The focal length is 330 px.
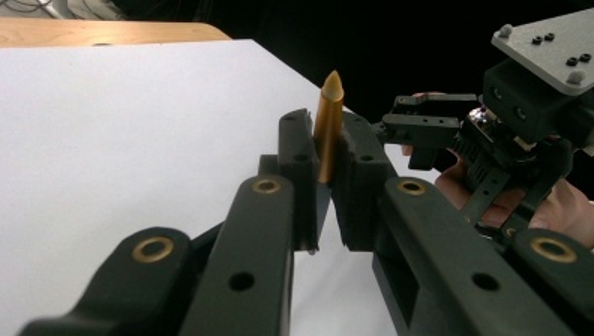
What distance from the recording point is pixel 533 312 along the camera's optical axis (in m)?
0.046

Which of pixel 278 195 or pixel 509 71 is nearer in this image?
pixel 278 195

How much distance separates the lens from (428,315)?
0.058 metres

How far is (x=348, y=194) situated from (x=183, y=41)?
20.68 inches

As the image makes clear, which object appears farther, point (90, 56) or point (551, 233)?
point (90, 56)

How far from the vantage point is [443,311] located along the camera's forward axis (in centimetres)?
5.2

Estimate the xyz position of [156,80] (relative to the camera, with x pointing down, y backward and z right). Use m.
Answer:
(-0.098, -0.364, -0.156)

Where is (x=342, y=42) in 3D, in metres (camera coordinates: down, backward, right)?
(-0.505, -1.311, 0.185)

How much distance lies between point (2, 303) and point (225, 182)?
16.1 centimetres

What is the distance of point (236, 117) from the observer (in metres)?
0.375

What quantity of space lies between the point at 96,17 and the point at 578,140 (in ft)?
7.322

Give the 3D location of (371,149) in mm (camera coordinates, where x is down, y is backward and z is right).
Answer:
(-5, -89, 20)

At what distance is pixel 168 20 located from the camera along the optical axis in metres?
1.693

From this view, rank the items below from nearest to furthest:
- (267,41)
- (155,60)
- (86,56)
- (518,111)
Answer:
(518,111) < (86,56) < (155,60) < (267,41)

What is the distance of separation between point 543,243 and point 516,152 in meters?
0.152

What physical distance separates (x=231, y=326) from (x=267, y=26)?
5.170ft

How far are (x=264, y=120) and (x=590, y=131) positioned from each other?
0.303 metres

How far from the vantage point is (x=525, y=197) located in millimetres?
179

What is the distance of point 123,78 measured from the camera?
1.121 feet

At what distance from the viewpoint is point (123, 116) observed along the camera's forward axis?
11.75 inches

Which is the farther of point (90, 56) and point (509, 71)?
point (90, 56)

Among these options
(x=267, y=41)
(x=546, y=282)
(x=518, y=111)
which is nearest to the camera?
(x=546, y=282)

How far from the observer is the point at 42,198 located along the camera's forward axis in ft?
0.684
